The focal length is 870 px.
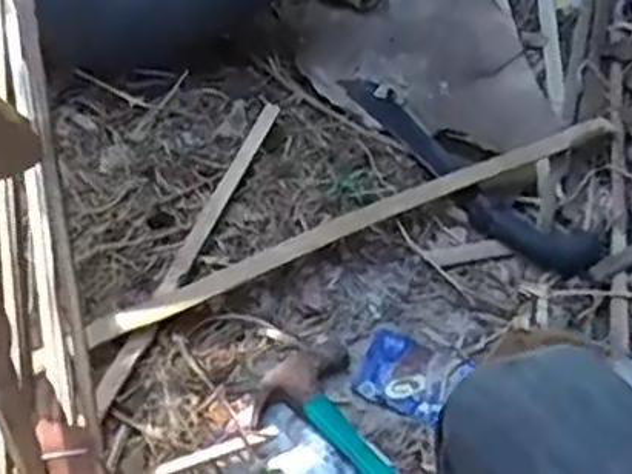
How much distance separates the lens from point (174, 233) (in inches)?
35.73

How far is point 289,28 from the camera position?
115.2 cm

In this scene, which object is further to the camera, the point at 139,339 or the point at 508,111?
the point at 508,111

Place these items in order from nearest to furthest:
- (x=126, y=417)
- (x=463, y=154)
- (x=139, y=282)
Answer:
(x=126, y=417) → (x=139, y=282) → (x=463, y=154)

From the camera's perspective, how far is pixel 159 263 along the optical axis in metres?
0.880

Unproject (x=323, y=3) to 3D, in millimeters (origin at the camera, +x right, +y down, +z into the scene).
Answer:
(10, -307, 1152)

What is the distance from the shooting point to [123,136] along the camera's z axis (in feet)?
3.274

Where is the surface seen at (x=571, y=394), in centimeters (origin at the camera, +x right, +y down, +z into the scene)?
(12.7, 7.8, 44.0)

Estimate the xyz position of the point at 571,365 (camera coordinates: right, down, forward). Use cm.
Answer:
(13.0, 6.6, 45.2)

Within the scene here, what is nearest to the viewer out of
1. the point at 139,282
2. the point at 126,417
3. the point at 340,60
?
the point at 126,417

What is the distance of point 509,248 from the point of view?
3.031 feet

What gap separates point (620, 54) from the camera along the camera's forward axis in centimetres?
106.6

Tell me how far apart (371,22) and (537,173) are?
30.0 centimetres

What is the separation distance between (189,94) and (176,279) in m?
0.283

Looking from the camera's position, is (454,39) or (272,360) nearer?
(272,360)

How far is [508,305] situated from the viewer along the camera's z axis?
881 millimetres

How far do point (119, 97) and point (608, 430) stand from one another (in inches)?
29.54

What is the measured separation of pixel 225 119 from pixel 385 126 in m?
0.188

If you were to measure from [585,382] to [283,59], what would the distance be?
75.3cm

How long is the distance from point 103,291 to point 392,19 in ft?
1.727

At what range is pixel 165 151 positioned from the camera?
98.9 centimetres

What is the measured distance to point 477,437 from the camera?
1.467ft
